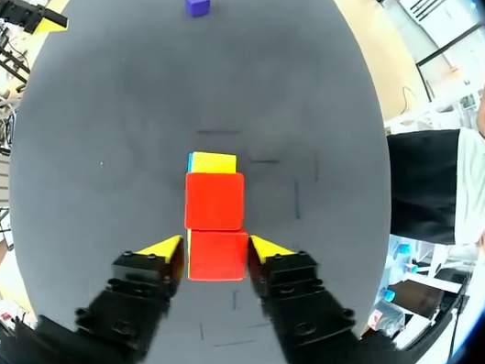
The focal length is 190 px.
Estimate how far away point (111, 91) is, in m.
0.214
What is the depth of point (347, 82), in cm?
26.0
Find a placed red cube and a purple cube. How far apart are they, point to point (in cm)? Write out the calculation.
Placed red cube: pixel (214, 195), depth ≈ 9.9 cm
Purple cube: pixel (197, 3), depth ≈ 21.2 cm
Gap across the image ≈ 26.7 cm
Depth gap = 21.2 − 9.9 = 11.3 cm
Total distance = √(gap across the image² + depth gap²) = √(26.7² + 11.3²) = 29.0 cm
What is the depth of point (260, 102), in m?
0.235
